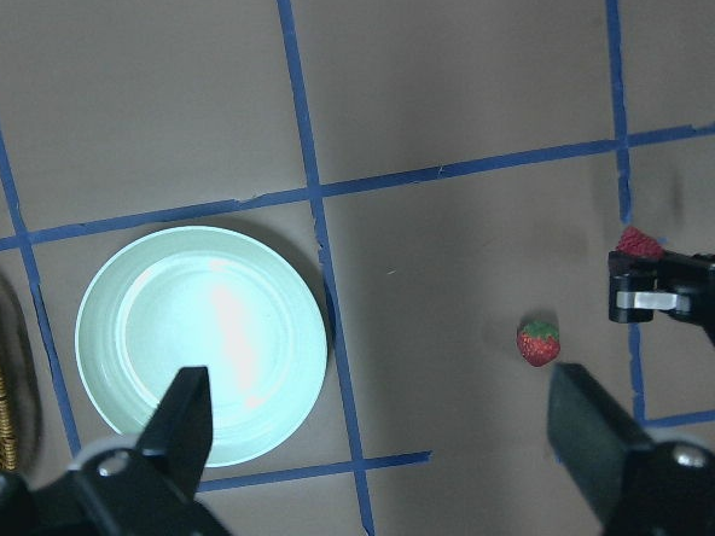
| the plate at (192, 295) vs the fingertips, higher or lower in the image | higher |
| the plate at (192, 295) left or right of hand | left |
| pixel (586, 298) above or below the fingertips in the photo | above |
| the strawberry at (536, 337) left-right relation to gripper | right |
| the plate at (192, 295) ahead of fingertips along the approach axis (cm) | 28.6 |
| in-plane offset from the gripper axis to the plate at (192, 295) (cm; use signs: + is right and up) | [-13.5, -6.3] |
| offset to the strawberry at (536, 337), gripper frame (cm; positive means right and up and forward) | [13.6, -9.0, 26.8] |
